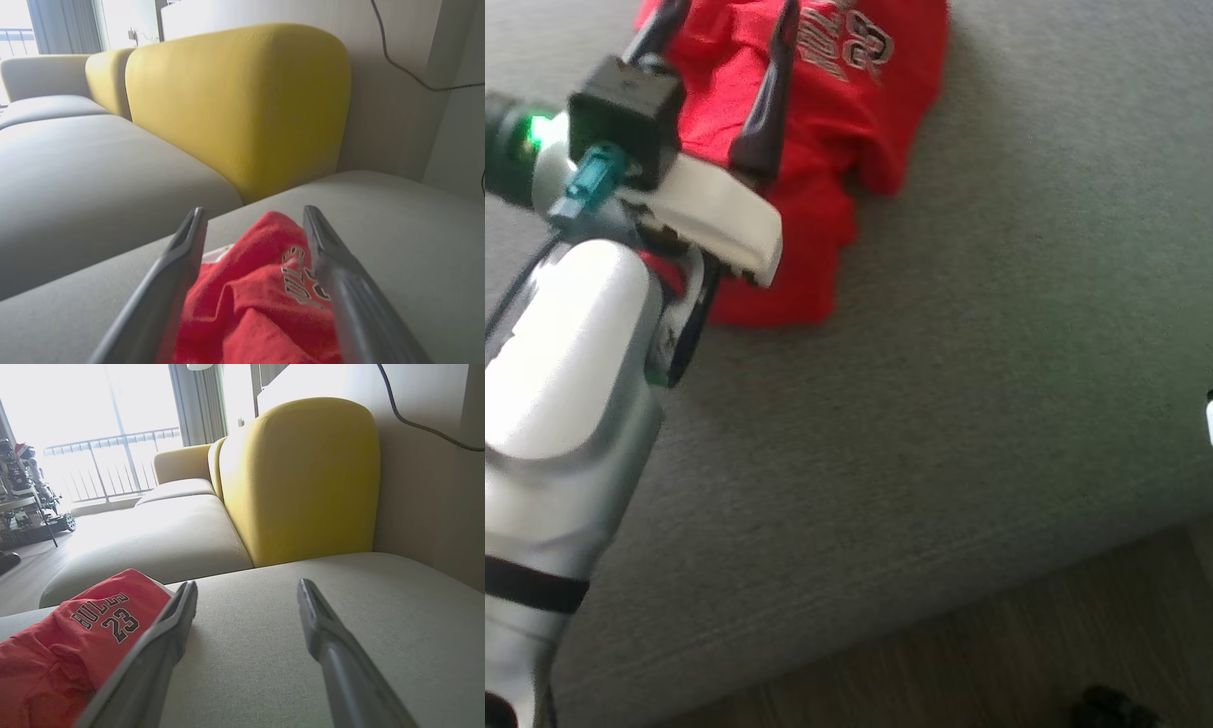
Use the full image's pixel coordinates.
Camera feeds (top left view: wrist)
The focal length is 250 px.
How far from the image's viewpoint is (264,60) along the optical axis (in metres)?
0.475

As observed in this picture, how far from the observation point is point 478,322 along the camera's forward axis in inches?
8.54

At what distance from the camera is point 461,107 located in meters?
0.581

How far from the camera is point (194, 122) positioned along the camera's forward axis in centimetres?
71.4

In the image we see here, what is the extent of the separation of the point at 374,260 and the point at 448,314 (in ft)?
0.276

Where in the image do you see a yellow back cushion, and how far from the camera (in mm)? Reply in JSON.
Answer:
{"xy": [238, 102], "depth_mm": 536}

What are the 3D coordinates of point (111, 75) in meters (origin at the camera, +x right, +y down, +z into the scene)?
(-0.677, -0.549, 1.266)

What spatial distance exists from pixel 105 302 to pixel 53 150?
64.6cm

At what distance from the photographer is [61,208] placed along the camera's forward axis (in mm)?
452

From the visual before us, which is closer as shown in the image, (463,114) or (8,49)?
(463,114)

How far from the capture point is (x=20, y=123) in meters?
1.126

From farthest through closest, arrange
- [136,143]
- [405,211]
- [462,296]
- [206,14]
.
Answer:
[206,14], [136,143], [405,211], [462,296]

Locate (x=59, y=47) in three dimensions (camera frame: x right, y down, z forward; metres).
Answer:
(-1.737, -1.276, 2.276)

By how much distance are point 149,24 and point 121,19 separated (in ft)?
1.693

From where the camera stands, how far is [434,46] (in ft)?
1.477

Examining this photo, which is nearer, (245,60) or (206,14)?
(245,60)

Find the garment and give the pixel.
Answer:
(257, 293)

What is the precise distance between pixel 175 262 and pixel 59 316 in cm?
24.9

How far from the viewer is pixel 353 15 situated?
541mm
